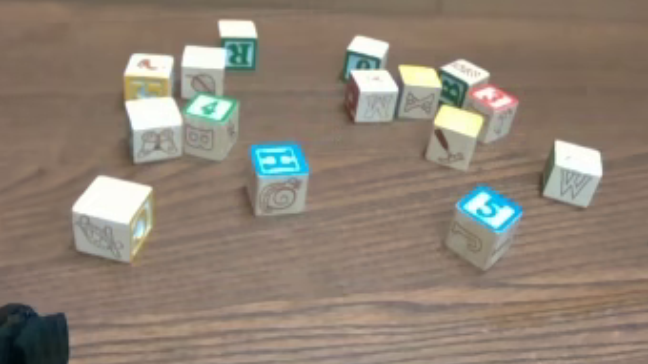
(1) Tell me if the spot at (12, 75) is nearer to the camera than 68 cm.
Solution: Yes
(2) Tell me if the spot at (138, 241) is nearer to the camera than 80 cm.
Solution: Yes
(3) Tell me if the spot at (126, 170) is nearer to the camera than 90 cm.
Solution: Yes
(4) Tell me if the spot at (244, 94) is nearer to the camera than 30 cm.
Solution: No
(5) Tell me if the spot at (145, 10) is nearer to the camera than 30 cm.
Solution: No
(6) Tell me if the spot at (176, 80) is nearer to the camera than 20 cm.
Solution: No
